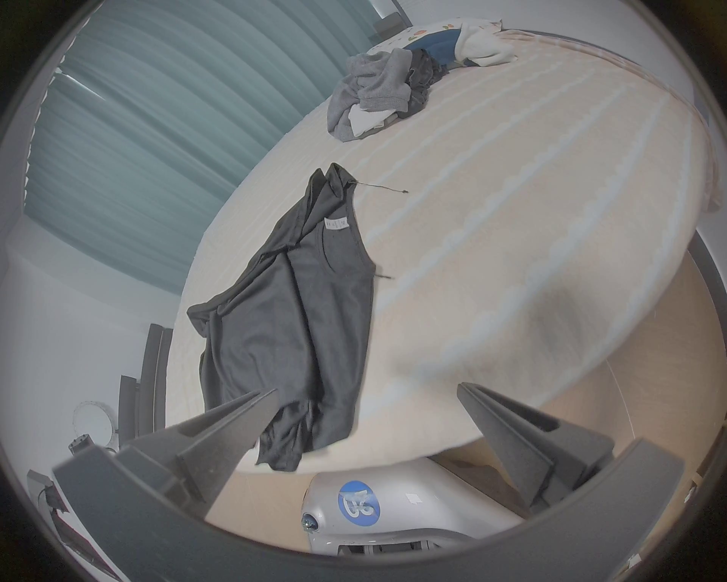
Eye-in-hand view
the spot at pixel (466,326) distance from lens ... 0.137 metres
the spot at pixel (407,116) observed depth ... 0.285 metres
the spot at pixel (390,175) vs the spot at pixel (506,323) closest ... the spot at pixel (506,323)
the spot at pixel (447,421) depth (from camera) ... 0.123 metres
the spot at pixel (216,195) to the spot at pixel (359,326) depth separation ... 1.113 metres
